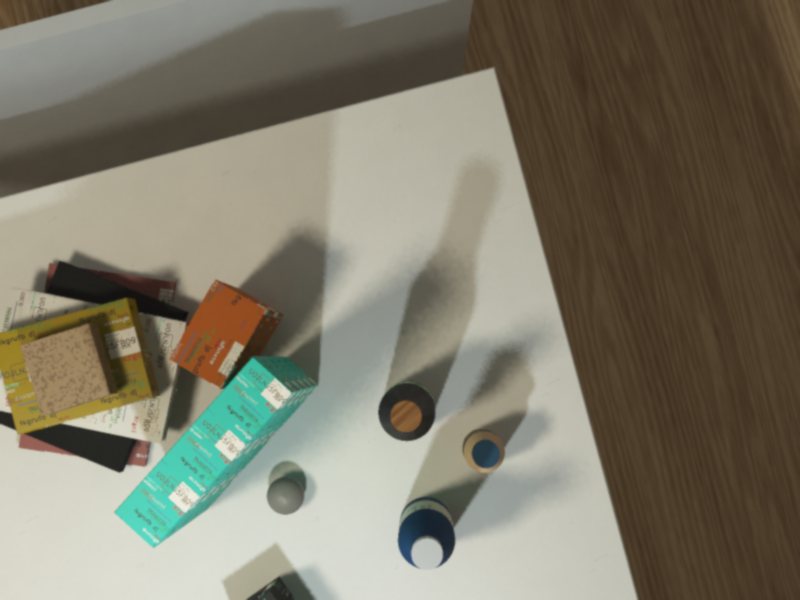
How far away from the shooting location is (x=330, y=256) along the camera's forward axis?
146.2 centimetres

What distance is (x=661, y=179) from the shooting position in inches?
90.82

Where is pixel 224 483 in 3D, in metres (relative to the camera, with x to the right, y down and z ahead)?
(-0.186, 0.194, 1.339)

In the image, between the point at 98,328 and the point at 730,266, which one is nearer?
the point at 98,328

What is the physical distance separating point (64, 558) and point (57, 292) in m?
0.31

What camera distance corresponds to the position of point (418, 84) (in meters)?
2.00

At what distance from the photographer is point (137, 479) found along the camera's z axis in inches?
57.22

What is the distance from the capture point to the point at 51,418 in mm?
1358

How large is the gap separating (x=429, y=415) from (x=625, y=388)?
1.06m

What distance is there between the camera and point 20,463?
57.33 inches

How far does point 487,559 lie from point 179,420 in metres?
0.39

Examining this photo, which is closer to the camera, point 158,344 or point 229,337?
point 229,337

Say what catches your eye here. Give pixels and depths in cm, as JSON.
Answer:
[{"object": "ball", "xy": [285, 495], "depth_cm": 140.8}]

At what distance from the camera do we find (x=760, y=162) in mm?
2306

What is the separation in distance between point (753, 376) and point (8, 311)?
54.99 inches

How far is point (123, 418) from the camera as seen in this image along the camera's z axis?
139.6 cm

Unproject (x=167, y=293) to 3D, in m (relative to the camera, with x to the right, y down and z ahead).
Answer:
(-0.266, -0.007, 1.450)

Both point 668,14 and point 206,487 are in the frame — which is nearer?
point 206,487
